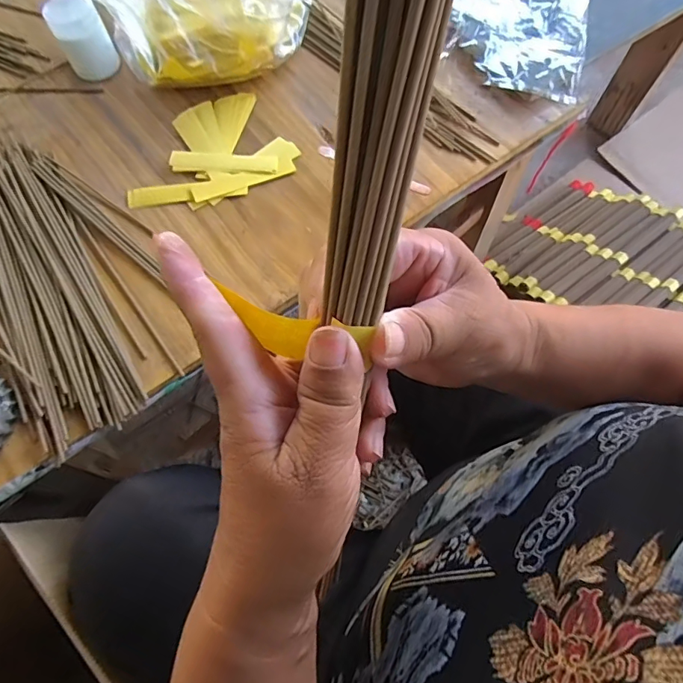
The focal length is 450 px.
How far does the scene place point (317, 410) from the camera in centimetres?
15.6

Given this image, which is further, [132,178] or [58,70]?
[58,70]

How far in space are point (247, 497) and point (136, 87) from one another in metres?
0.559

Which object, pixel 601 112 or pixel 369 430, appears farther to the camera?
pixel 601 112

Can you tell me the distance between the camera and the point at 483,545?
0.208 m

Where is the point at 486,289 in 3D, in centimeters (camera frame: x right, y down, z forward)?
(6.3, -2.3, 19.8)

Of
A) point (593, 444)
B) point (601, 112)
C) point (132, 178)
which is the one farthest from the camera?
point (601, 112)

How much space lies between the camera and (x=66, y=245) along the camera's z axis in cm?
45.1

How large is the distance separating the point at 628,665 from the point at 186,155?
1.731 feet

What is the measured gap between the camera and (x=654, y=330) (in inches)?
10.41

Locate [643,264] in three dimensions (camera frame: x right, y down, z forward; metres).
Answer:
(0.506, -0.130, 0.758)

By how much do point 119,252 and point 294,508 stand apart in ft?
1.289

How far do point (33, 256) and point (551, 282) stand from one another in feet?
2.431

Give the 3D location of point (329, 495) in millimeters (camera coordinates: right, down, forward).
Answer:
(-4, 52, 152)

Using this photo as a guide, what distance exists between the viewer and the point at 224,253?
453mm

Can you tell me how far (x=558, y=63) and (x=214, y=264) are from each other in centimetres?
44.6

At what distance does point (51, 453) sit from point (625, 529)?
1.328 ft

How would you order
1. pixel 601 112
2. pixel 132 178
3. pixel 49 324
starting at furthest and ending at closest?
1. pixel 601 112
2. pixel 132 178
3. pixel 49 324

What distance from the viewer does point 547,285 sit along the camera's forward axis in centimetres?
77.5

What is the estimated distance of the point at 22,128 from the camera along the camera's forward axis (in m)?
0.508

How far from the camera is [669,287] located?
718 mm

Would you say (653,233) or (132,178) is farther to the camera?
(653,233)

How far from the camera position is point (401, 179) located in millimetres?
135
